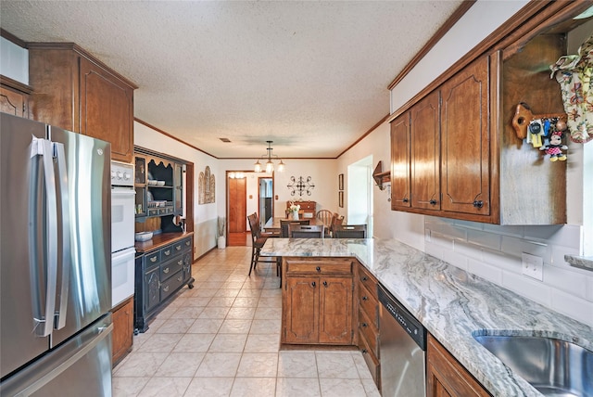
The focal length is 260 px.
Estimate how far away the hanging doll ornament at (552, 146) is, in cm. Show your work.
Edges: (554, 130), (554, 162)
True size ≈ 12.8 cm
Size in pixels = 162 - 130 = 32 px
Distance from the camera = focal length * true size / size in pixels = 260 * 12.8 / 32 = 104.0 cm
